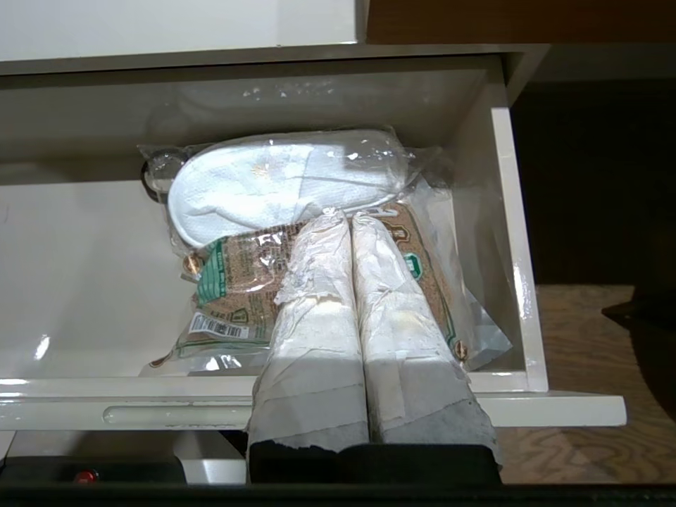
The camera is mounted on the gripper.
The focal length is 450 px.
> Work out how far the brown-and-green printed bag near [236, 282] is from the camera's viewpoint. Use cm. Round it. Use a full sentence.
From the viewpoint of this photo, the brown-and-green printed bag near [236, 282] is 45 cm away.
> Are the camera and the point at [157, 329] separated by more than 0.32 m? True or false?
true
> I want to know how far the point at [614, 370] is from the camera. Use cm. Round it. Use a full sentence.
The point at [614, 370] sits 88 cm from the camera.
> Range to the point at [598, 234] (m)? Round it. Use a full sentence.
In this image, the depth of the point at [598, 234] is roughly 0.94 m.
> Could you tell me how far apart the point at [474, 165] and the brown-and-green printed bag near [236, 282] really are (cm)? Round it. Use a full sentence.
Going straight from the point at [474, 165] to the brown-and-green printed bag near [236, 282] covers 27 cm.
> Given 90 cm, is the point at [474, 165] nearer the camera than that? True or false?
true
